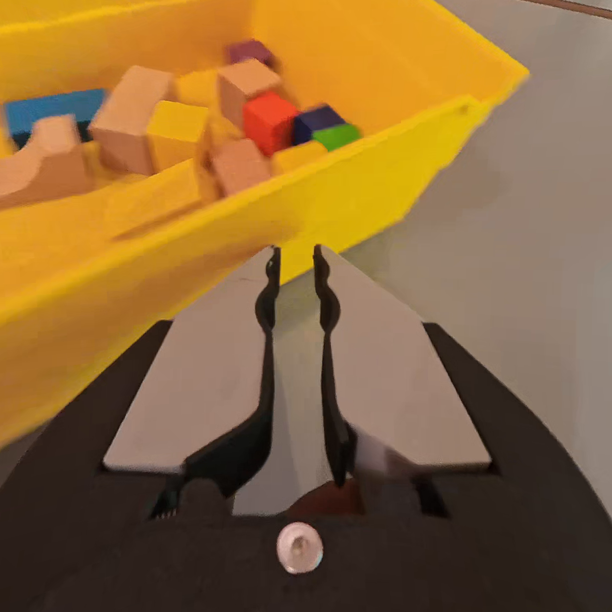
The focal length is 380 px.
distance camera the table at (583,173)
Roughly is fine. The table at (583,173) sits 28cm from the camera.
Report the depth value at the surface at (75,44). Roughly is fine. Along the camera's viewing axis, the surface at (75,44) is 21cm out.
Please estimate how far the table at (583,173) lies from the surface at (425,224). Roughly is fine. distance from the table at (583,173) to the surface at (425,224) is roughly 14cm
